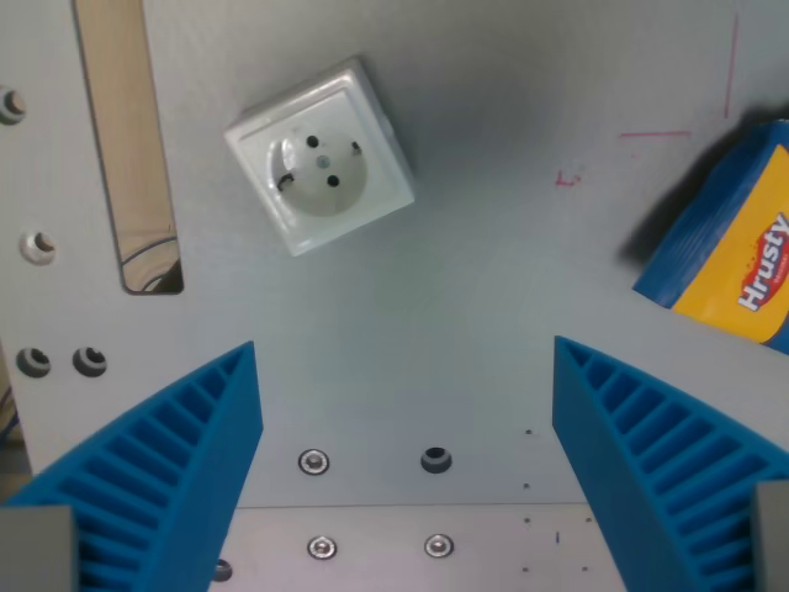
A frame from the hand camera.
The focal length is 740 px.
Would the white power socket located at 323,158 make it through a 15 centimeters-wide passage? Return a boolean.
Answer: true
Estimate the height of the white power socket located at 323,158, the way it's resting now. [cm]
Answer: 5.1 centimeters
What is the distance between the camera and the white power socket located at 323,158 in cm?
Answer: 32.6 centimeters
